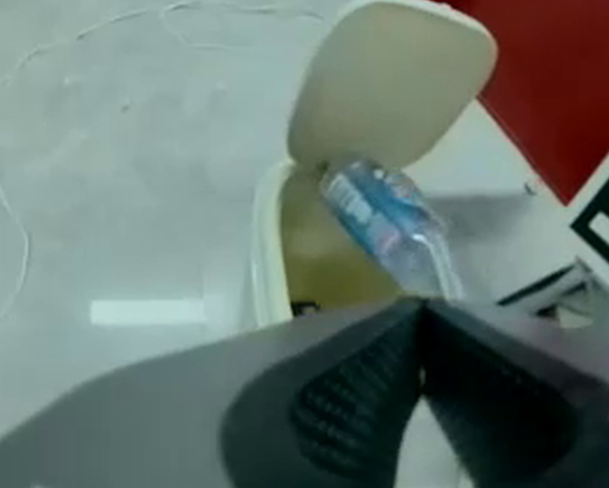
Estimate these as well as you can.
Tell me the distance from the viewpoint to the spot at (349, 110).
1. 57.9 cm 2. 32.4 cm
2
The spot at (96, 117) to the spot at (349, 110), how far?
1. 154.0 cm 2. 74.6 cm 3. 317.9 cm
2
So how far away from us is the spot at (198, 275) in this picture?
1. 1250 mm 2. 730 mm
2
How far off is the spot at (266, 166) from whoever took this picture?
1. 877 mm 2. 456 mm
1
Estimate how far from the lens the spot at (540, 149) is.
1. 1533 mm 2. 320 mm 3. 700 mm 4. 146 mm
2
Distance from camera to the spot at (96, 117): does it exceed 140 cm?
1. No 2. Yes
1
